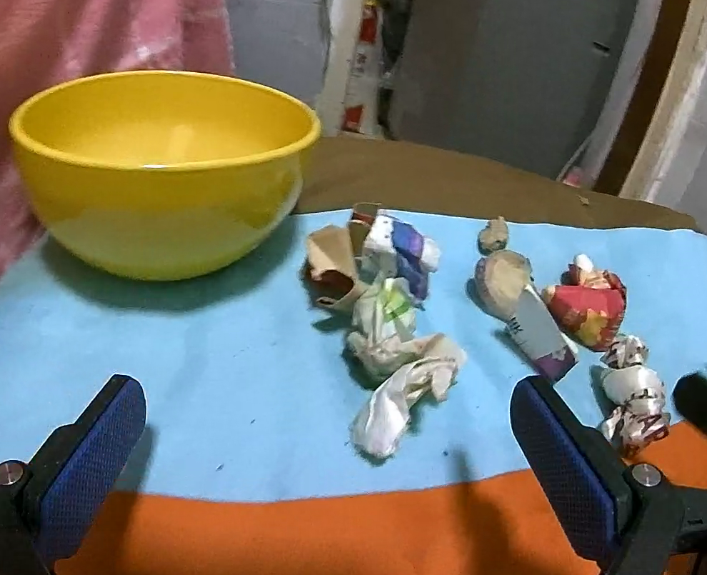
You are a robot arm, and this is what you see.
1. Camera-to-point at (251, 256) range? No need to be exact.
20 cm.
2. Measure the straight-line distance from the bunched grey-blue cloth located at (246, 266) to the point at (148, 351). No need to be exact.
Not visible.
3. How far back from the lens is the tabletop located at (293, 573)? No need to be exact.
10 cm.
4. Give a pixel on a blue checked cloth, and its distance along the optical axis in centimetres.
No blue checked cloth visible.
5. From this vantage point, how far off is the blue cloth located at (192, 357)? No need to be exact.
15 cm.
